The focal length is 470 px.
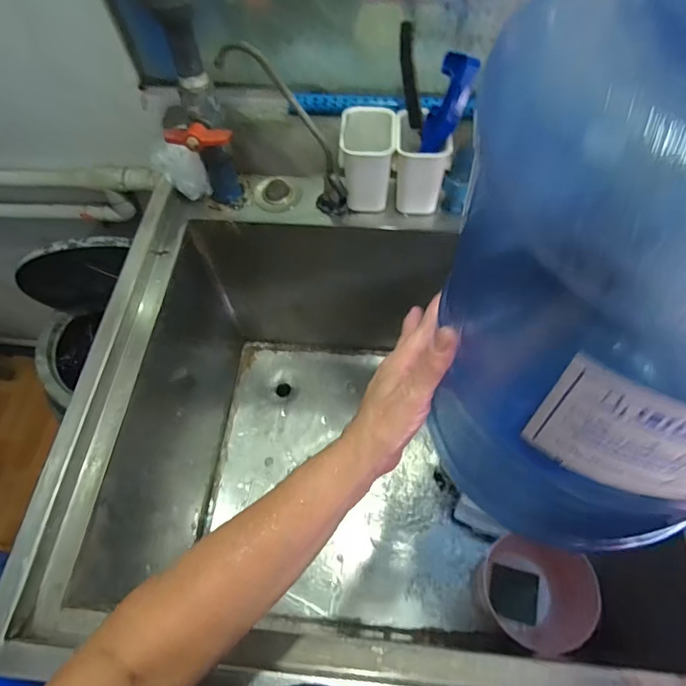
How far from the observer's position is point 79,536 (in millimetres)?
495

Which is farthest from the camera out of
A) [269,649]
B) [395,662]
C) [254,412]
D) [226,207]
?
[254,412]

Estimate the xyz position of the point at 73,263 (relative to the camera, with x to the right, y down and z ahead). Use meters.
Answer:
(-0.443, -0.131, 0.779)

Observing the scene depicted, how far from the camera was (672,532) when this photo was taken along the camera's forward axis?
0.371m

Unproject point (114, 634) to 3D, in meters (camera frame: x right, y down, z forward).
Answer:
(-0.141, 0.180, 0.293)

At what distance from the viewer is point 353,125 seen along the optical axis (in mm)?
657

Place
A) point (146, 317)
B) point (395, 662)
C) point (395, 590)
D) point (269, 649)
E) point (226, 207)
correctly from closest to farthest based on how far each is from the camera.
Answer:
point (395, 662)
point (269, 649)
point (146, 317)
point (226, 207)
point (395, 590)

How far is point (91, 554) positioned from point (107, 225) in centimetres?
73.6

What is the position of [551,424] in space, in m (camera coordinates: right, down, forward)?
(0.117, 0.046, 0.266)

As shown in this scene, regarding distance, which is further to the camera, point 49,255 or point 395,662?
point 49,255

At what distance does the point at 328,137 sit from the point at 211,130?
0.548 ft

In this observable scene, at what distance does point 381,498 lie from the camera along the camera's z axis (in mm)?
862

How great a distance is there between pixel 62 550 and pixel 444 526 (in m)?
0.597

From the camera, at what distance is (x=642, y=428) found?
0.721ft

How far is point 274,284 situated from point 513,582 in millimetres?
691

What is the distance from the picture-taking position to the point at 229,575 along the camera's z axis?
0.310 meters

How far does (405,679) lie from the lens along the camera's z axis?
16.75 inches

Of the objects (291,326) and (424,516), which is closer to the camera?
(424,516)

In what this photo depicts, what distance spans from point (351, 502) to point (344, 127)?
1.691 ft

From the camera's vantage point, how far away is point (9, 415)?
143.8 cm

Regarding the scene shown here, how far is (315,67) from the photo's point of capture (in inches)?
26.66

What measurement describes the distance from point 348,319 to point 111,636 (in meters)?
0.781

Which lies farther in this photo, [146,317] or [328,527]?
[146,317]
